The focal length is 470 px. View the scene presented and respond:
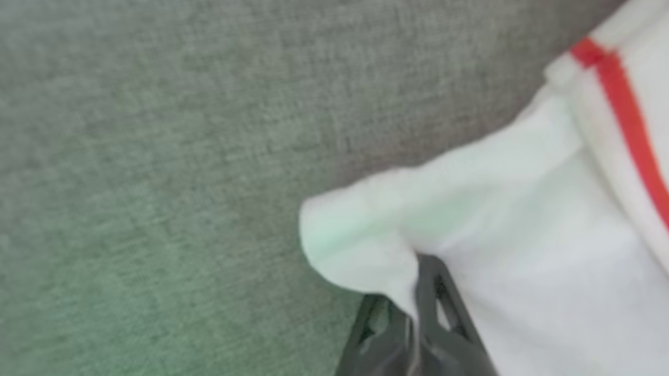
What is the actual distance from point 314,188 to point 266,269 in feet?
0.055

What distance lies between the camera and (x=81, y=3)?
72mm

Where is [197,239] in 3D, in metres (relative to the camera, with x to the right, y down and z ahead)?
(-0.022, 0.009, 0.081)

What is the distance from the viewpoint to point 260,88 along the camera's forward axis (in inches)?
2.92

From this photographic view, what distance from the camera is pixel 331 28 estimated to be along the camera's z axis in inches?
2.80

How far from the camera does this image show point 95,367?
88mm

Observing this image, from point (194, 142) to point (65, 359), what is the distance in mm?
46

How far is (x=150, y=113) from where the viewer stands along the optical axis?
76mm

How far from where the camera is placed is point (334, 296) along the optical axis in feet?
0.275

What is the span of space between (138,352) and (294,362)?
0.089 feet

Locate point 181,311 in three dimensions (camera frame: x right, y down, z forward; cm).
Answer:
(-2.6, 2.1, 8.5)

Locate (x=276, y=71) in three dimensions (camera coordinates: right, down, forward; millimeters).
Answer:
(-9, -18, 73)

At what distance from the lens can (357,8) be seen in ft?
0.231

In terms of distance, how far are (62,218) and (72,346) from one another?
0.077 ft

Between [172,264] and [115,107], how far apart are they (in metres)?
0.026

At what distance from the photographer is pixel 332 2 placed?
0.230ft

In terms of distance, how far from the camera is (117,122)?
0.076 metres
